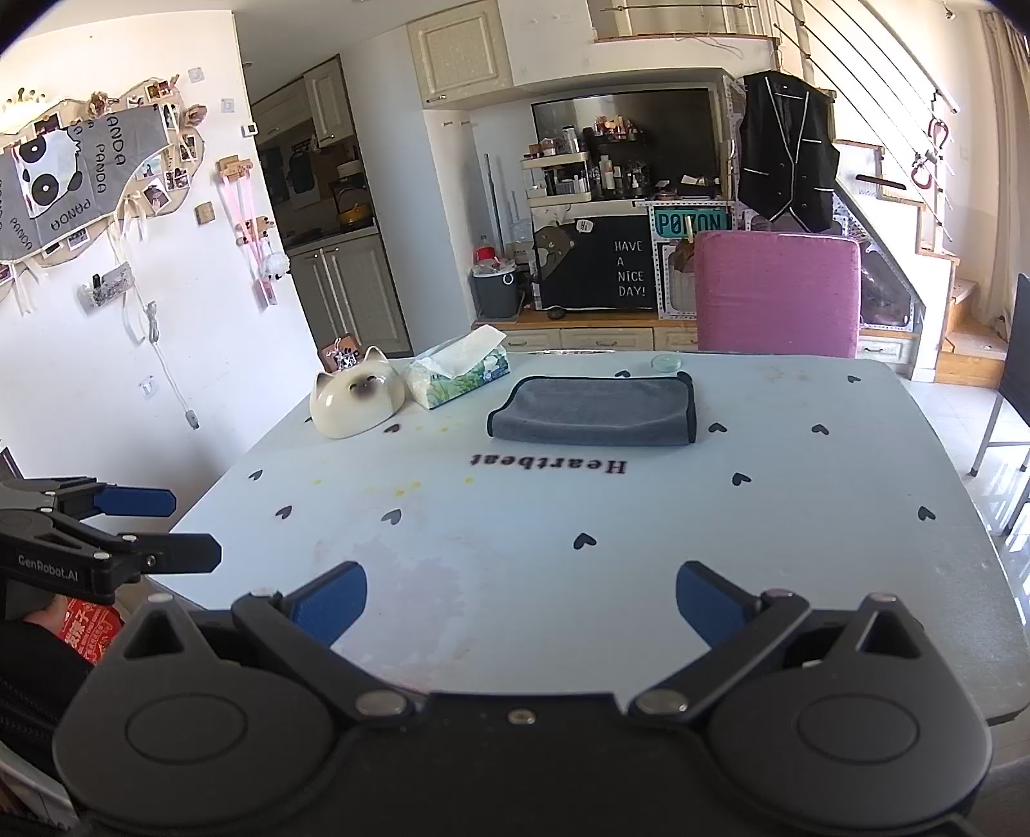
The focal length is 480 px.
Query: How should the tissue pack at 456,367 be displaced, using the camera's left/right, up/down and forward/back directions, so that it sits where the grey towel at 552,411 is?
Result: Right: 6.3 inches, then down: 3.2 inches, then back: 3.4 inches.
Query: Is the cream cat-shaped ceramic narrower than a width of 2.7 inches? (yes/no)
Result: No.
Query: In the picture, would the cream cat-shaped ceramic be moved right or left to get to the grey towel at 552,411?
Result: Right.
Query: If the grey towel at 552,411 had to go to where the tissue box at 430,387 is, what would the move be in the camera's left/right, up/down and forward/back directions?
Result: Left: 7.9 inches, then up: 1.8 inches, then forward: 2.5 inches.
